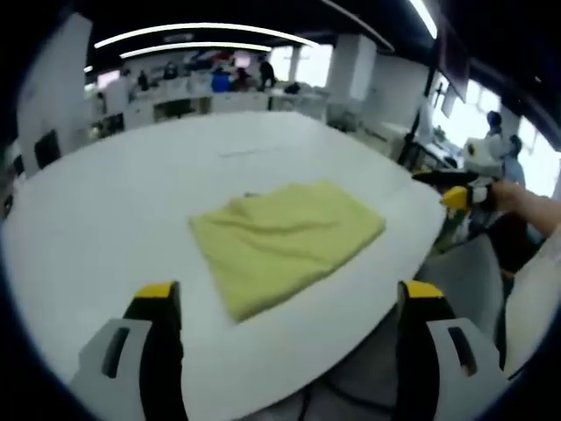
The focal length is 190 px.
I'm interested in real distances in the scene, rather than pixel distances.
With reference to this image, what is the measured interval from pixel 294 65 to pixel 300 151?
7.063 meters

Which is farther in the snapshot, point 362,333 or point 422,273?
point 422,273

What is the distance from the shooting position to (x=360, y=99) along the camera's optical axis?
3857 mm

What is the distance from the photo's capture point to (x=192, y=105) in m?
2.633

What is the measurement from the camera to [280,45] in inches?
211.73

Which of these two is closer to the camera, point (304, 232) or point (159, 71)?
point (304, 232)

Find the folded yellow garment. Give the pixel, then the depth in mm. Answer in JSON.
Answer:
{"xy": [285, 241], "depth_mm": 320}

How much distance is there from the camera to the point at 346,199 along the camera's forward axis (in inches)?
17.78

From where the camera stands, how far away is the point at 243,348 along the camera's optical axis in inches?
6.75

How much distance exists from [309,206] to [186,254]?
0.269 m

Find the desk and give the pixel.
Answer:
(114,210)

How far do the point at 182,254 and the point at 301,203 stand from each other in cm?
26.4

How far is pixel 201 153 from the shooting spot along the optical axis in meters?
0.547

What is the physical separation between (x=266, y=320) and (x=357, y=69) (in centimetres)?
472.5

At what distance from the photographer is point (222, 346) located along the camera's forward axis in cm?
16.7

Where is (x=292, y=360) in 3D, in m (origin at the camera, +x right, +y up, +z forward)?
(0.006, -0.188, 0.166)

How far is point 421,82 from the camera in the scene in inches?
115.10

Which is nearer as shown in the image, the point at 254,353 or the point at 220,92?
the point at 254,353

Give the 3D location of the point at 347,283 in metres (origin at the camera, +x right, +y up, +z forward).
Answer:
(0.096, -0.126, 0.269)
